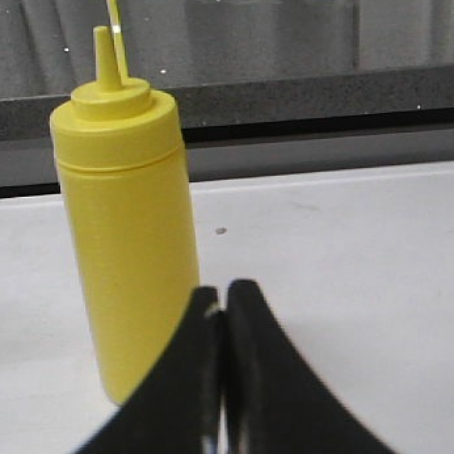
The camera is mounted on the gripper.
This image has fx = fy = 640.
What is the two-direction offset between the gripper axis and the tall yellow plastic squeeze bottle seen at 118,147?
5.1 centimetres left and 2.7 centimetres down
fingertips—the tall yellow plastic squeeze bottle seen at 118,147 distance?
About 18.3 centimetres
